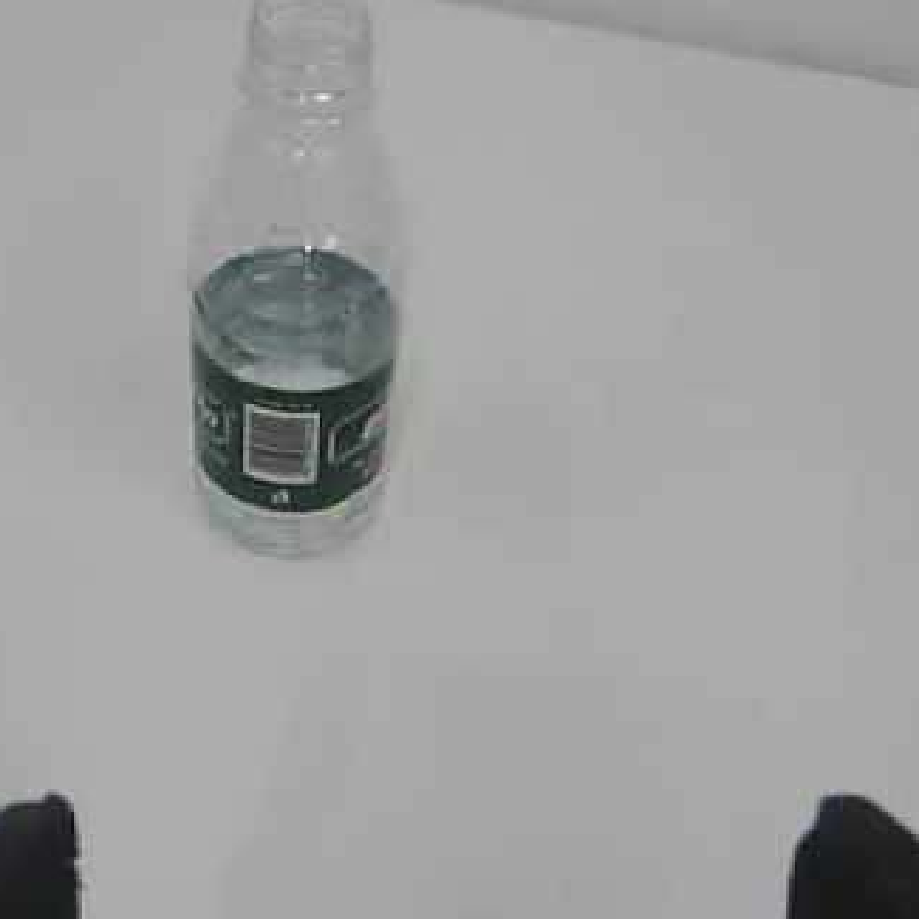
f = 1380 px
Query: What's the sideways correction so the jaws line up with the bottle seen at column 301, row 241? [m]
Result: left by 0.03 metres
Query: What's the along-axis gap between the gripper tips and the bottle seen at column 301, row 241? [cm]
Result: 26 centimetres
